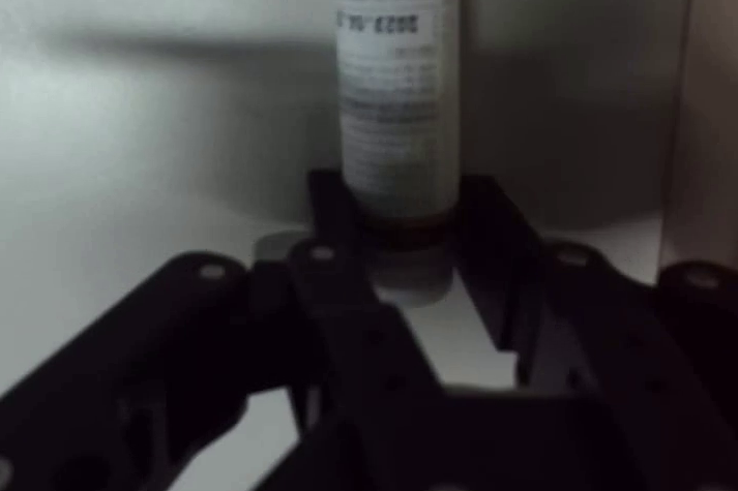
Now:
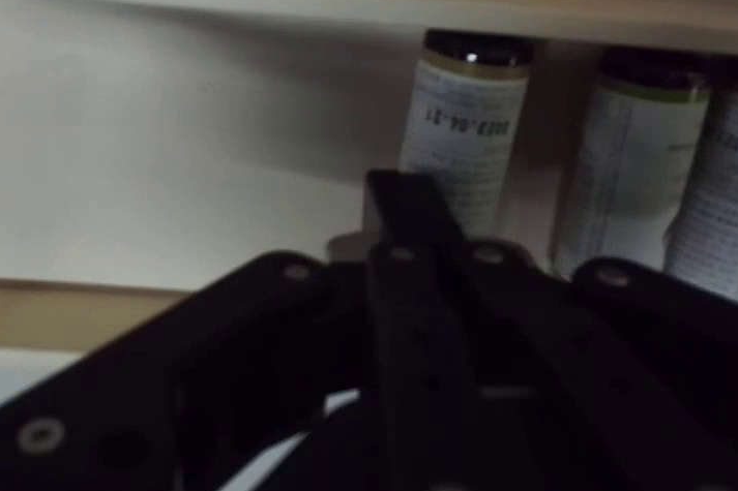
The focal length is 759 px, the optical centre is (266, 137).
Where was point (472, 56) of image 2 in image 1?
moved
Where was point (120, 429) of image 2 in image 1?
on the gripper
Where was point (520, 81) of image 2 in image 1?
moved
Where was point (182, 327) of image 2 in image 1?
on the gripper
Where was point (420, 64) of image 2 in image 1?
moved
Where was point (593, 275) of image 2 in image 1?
on the gripper
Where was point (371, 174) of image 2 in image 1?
on the gripper
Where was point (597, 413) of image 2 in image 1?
on the gripper
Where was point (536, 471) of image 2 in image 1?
on the gripper
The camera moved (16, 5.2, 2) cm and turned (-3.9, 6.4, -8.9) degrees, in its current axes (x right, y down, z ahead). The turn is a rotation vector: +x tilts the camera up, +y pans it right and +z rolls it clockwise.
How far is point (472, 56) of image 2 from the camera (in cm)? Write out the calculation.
Same point in image 1: it moved, so can't triangulate
Depth ≈ 15.7 cm
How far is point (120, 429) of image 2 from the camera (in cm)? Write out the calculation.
Same point in image 1: it moves with the camera, so can't triangulate
Depth ≈ 8.7 cm
